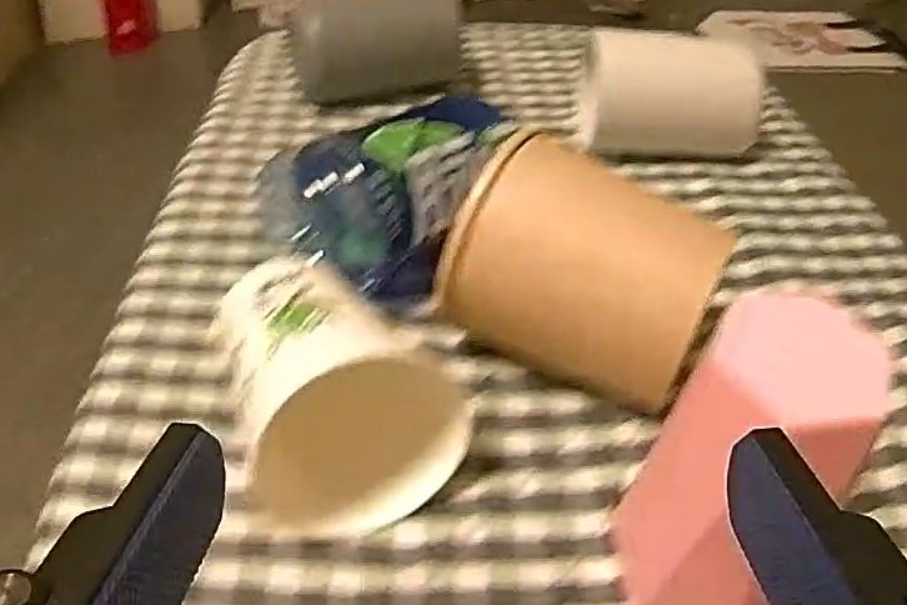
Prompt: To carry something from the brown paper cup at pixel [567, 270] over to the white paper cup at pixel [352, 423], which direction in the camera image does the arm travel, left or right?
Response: Left.

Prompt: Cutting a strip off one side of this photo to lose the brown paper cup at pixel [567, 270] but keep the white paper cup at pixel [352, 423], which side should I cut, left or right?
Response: Right.

